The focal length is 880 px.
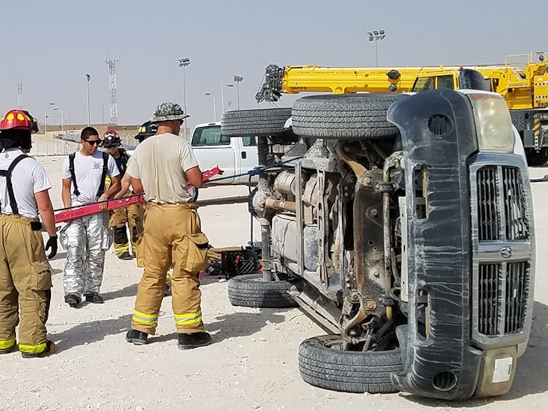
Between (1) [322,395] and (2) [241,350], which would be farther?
(2) [241,350]

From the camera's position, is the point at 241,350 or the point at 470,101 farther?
the point at 241,350

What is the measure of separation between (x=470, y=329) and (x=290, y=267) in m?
2.52

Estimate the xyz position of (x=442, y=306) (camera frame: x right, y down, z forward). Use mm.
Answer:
(902, 545, 4665)

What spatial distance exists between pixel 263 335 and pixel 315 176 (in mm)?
1522

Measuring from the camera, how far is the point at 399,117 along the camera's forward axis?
16.0 ft

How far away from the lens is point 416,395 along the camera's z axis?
5187 mm

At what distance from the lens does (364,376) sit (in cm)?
525

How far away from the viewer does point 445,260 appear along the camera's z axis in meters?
4.62

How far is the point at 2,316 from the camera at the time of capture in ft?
22.3

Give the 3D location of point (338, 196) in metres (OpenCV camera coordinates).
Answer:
(0.42, -0.06, 5.65)

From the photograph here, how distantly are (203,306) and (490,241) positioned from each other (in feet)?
14.1

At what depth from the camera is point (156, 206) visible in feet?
22.5

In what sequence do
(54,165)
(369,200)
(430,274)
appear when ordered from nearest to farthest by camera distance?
(430,274) < (369,200) < (54,165)

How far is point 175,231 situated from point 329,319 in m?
1.40

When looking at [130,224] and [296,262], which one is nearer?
[296,262]

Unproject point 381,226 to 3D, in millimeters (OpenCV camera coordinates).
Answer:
(682, 132, 5514)

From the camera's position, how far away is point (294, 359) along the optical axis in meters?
6.23

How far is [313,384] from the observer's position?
5.46m

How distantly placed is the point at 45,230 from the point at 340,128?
2.83 meters

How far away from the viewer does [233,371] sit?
6043 millimetres

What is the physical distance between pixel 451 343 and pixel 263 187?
3390mm

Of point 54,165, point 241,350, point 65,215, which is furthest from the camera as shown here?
point 54,165
